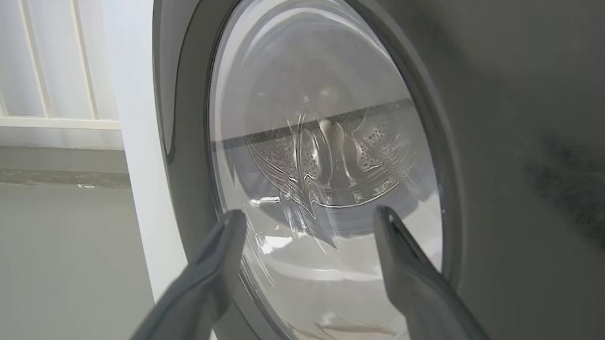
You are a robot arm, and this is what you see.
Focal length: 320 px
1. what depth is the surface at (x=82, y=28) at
about 100.9 centimetres
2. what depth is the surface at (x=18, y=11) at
about 98.9 centimetres
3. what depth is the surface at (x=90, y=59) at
about 105.4 centimetres
